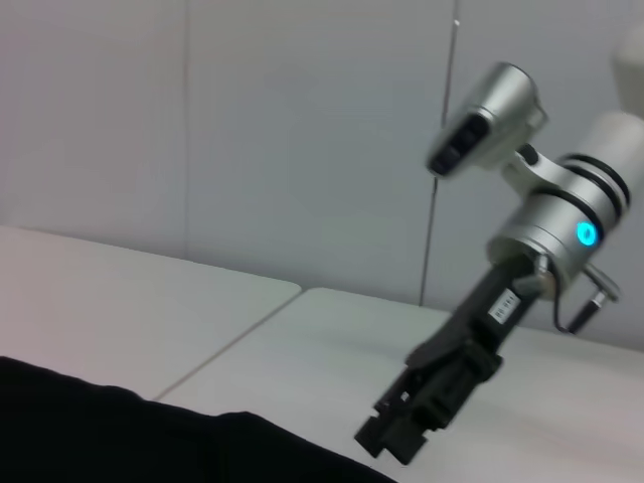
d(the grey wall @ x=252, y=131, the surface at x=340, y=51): 17.0 cm
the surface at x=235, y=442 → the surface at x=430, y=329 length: 35.7 cm
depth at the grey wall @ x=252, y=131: 88.9 cm
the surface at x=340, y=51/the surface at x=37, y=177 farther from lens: The surface at x=37, y=177
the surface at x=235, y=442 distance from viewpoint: 48.2 cm
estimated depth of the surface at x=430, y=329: 76.9 cm
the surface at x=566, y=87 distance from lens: 74.7 cm
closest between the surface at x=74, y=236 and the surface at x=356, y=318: The surface at x=356, y=318
